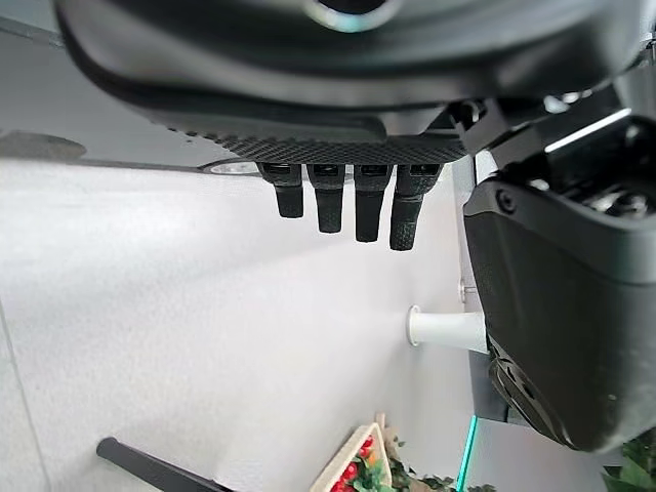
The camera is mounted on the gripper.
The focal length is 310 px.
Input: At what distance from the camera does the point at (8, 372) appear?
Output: 0.45 m
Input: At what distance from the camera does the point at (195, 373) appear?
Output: 0.71 m
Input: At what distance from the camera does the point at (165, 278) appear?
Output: 0.67 m
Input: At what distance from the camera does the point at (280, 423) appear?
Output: 0.93 m
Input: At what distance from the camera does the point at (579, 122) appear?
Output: 0.05 m
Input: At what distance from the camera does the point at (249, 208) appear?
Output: 0.89 m
